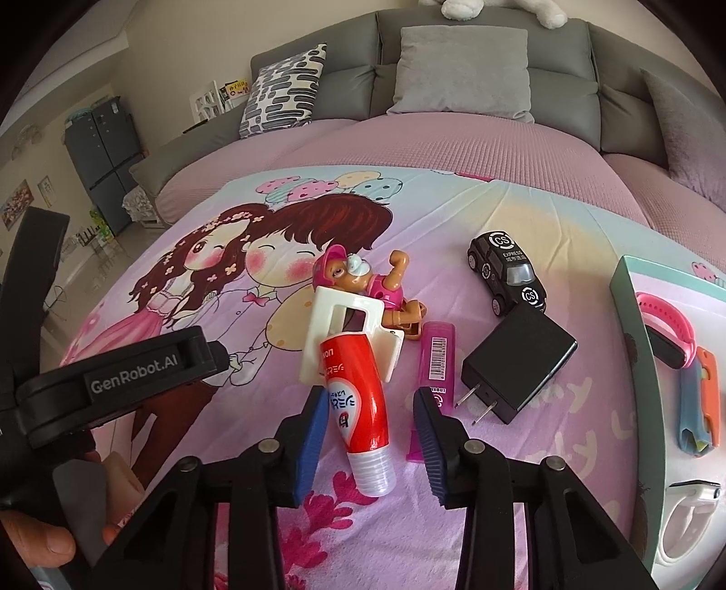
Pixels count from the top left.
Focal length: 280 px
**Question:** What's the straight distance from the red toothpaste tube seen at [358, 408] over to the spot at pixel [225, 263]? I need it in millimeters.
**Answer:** Best guess: 218 mm.

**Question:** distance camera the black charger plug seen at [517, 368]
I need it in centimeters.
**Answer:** About 11.5 cm from the camera.

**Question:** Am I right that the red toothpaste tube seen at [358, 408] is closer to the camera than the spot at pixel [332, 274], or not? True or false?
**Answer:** true

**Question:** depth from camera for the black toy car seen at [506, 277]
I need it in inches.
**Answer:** 6.1 in, roughly.

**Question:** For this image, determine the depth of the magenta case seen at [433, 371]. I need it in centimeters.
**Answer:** Around 13.9 cm.

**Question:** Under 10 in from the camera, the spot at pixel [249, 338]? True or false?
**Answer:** true

